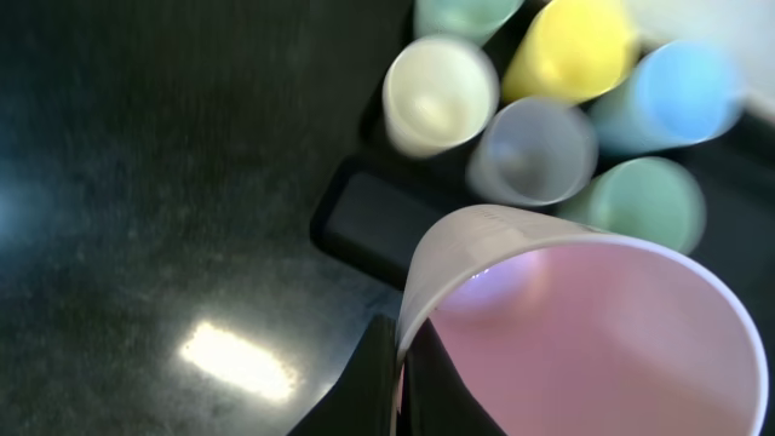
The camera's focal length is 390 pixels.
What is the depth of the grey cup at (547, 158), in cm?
26.6
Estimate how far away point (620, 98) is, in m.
0.29
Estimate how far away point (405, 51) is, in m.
0.26
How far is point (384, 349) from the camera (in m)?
0.08
